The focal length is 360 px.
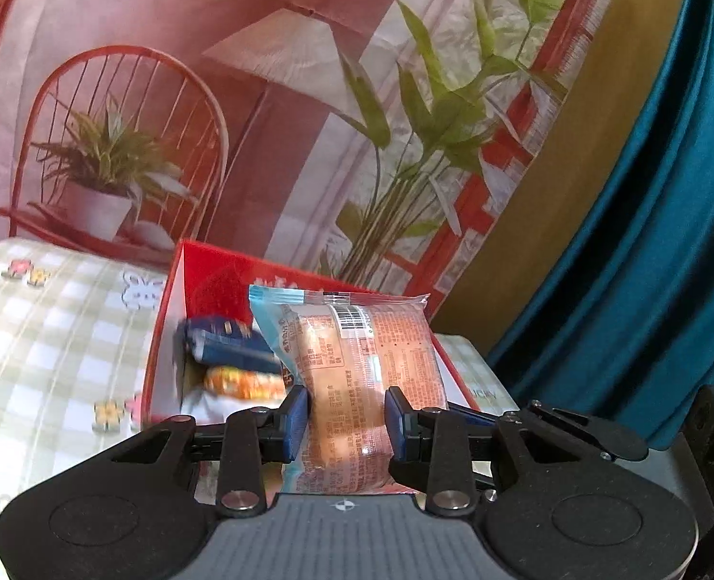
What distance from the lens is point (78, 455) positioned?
0.219 m

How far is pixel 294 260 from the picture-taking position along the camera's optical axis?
0.657 metres

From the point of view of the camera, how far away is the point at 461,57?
0.506 metres

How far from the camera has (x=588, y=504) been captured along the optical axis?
0.049m

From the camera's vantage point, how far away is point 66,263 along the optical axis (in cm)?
39.7

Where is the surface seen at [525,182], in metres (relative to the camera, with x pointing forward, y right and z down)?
(0.680, 0.359, -0.232)

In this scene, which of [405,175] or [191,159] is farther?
[405,175]

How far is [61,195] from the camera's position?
0.468m

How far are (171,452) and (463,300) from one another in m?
0.795

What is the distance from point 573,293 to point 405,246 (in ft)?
1.535

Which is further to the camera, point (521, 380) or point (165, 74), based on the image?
point (521, 380)

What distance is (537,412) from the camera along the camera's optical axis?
7.62 inches

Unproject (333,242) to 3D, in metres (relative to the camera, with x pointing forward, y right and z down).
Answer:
(0.655, -0.043, -0.088)

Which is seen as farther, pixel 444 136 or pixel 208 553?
pixel 444 136

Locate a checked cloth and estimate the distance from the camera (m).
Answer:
(55,331), 0.302 m

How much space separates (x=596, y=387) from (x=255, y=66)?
81.1 cm

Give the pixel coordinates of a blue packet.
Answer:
(228,345)

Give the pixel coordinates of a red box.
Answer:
[170, 321]

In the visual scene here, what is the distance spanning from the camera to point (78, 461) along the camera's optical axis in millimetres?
214

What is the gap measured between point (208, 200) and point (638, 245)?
2.654ft
